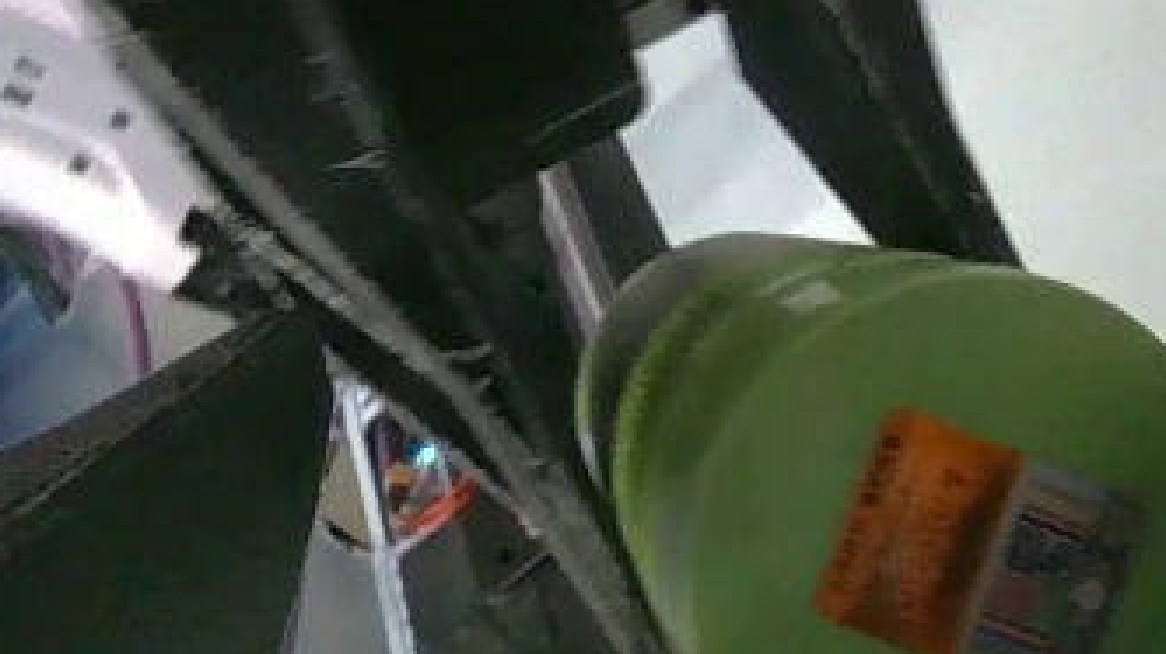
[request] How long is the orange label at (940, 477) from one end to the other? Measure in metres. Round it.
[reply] close to 0.02 metres
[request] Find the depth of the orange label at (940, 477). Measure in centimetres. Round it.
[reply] The orange label at (940, 477) sits about 12 centimetres away.
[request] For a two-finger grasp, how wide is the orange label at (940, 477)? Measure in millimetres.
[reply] Something like 12 millimetres.
